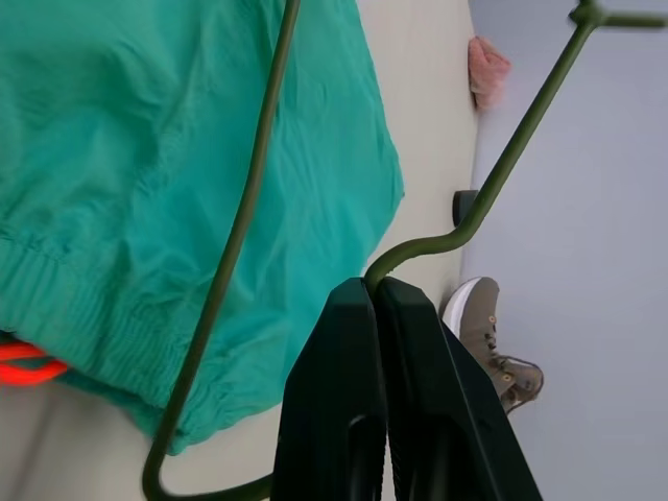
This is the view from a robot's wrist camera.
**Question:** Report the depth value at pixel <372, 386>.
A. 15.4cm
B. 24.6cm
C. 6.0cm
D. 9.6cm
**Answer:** C

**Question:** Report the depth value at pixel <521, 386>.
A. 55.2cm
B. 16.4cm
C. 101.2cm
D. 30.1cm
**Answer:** A

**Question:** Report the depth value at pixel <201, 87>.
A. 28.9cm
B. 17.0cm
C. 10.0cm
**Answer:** B

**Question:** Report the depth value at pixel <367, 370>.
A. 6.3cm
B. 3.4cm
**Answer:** A

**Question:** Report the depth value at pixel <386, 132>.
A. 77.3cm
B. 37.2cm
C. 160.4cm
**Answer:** B

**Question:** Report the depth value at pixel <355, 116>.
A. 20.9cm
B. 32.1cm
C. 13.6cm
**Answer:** B

